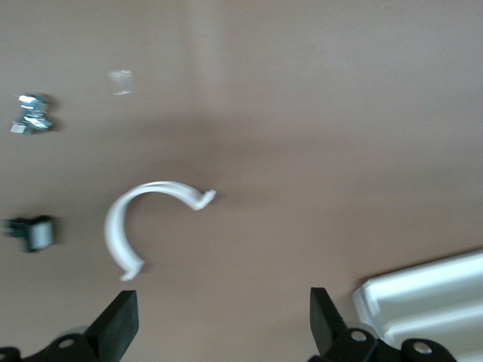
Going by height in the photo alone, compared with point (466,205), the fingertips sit lower.
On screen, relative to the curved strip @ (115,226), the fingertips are lower.
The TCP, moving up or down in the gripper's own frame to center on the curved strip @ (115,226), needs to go 2.6 cm down.
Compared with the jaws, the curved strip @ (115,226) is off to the left.
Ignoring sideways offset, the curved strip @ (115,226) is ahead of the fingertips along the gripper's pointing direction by 27.2 cm.
